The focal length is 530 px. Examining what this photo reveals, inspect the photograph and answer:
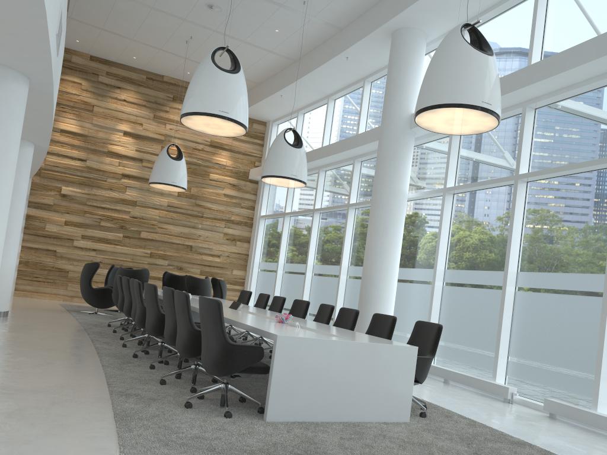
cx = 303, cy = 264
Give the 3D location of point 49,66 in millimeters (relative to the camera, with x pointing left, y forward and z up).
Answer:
(2632, 5446, 2051)

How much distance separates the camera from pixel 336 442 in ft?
13.3

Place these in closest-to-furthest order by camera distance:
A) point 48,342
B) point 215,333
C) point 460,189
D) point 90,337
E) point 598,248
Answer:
1. point 215,333
2. point 598,248
3. point 48,342
4. point 90,337
5. point 460,189

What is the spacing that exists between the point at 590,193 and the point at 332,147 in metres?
6.47

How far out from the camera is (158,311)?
21.4 feet

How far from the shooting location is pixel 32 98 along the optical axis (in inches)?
262

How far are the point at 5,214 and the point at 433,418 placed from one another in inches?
201

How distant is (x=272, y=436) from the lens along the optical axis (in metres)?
3.97

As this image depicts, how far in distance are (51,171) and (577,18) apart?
1240 cm

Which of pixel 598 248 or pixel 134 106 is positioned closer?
pixel 598 248

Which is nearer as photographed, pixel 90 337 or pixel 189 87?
pixel 189 87

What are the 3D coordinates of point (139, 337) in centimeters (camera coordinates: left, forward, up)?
(232, 746, -104)

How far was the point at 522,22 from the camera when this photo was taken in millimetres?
8192

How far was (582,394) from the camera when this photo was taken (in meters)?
6.38

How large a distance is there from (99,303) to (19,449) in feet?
28.8

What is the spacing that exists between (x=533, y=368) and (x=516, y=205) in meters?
2.31

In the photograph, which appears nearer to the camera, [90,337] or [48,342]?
[48,342]

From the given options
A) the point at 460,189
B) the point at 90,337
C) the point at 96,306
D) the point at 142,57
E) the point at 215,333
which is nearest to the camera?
the point at 215,333

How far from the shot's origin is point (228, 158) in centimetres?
1585

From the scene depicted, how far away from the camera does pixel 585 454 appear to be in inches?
187

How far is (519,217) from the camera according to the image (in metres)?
7.61

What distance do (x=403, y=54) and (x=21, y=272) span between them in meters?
10.8

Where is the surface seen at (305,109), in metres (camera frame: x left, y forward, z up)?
(-0.06, 14.54, 4.26)
